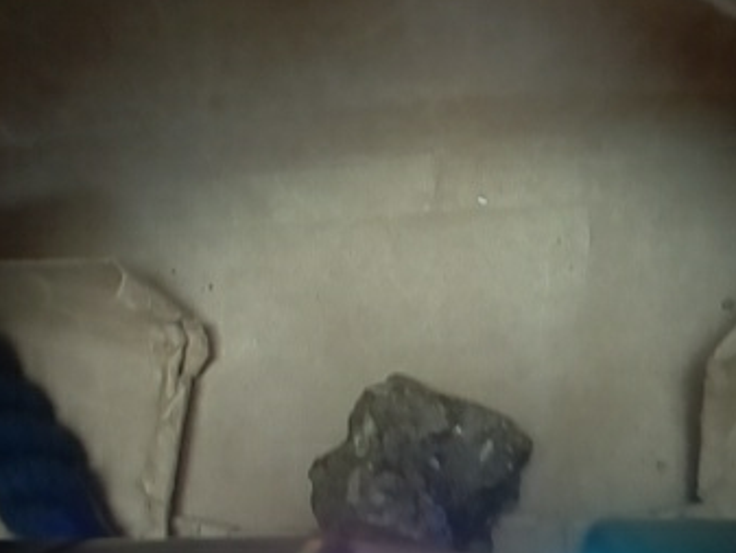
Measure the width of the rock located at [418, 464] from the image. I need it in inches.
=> Around 1.5 in across.
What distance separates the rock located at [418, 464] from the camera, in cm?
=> The depth is 14.0 cm.
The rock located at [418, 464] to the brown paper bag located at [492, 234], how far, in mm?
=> roughly 47 mm
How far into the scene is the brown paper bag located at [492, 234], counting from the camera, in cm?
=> Approximately 14.2 cm.
